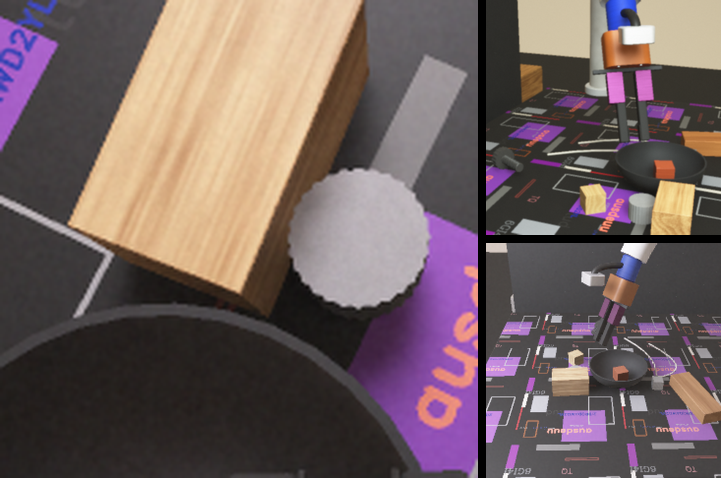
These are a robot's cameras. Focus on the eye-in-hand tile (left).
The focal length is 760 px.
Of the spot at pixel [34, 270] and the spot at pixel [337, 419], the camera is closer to the spot at pixel [337, 419].
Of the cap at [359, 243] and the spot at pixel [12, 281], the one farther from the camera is the spot at pixel [12, 281].
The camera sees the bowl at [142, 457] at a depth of 235 millimetres.
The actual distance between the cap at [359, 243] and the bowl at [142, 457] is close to 94 millimetres.
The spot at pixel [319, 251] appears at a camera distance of 216 millimetres.
